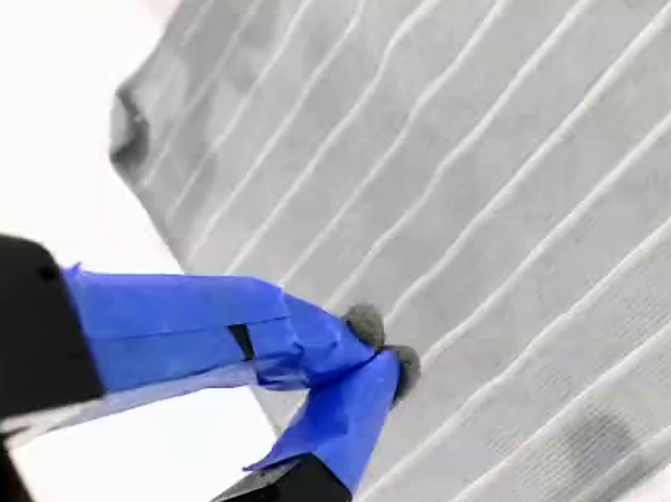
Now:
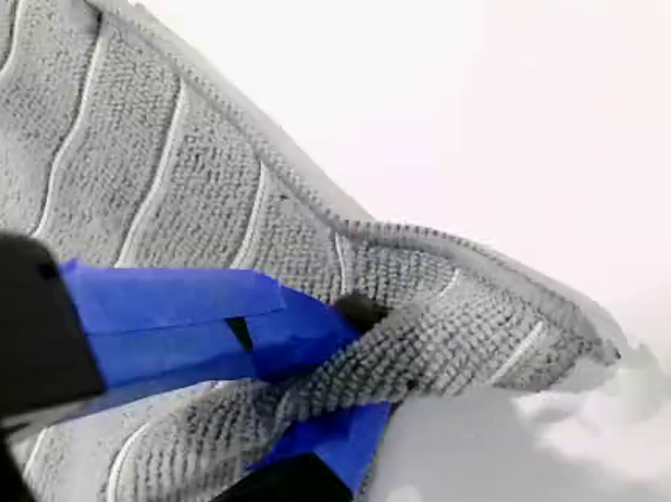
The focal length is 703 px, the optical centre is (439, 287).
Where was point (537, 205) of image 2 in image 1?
out of view
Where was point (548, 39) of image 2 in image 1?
out of view
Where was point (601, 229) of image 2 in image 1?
out of view
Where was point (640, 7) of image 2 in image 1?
out of view
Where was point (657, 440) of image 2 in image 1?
out of view
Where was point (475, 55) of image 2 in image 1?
out of view
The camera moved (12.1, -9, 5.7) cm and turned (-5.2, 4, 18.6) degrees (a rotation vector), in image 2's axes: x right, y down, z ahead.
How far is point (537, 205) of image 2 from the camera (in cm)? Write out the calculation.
In image 1: out of view, so can't triangulate
Depth ~ 13.9 cm
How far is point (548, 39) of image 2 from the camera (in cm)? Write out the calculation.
In image 1: out of view, so can't triangulate
Depth ~ 13.8 cm
